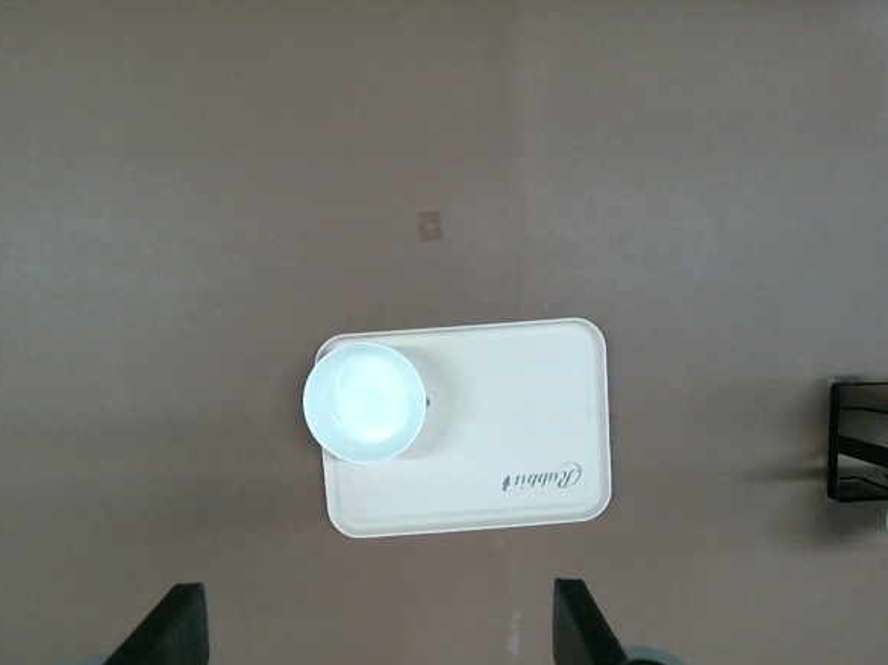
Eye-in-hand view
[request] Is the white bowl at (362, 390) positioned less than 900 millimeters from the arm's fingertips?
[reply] yes
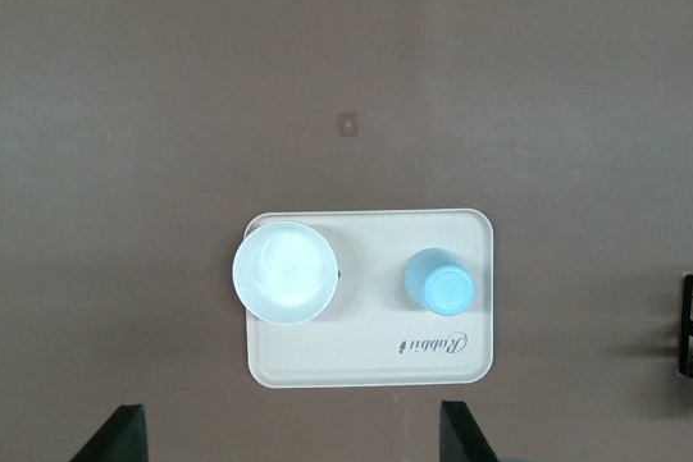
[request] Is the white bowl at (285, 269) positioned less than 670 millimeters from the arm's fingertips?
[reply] yes
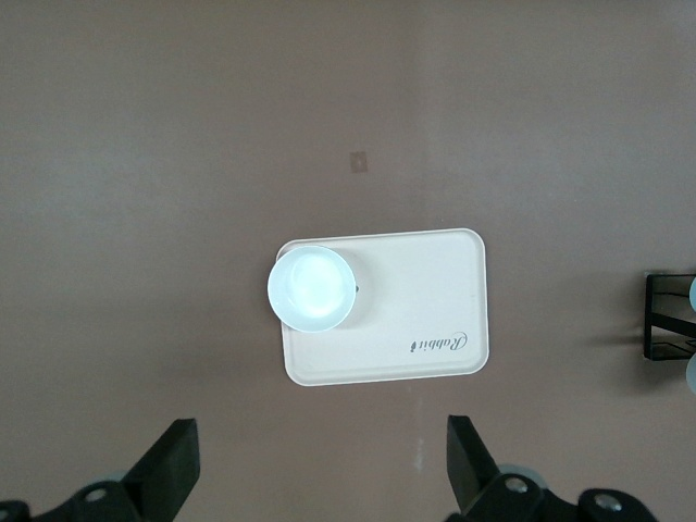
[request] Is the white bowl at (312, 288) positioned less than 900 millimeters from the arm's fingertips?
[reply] yes
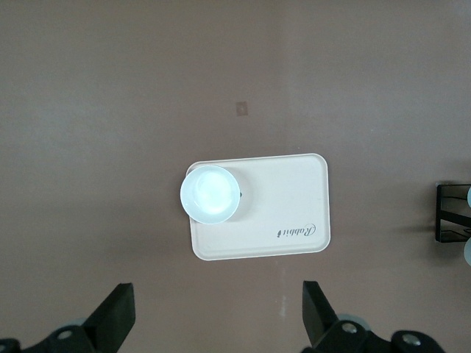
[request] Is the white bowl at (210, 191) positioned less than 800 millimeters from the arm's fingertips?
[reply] yes
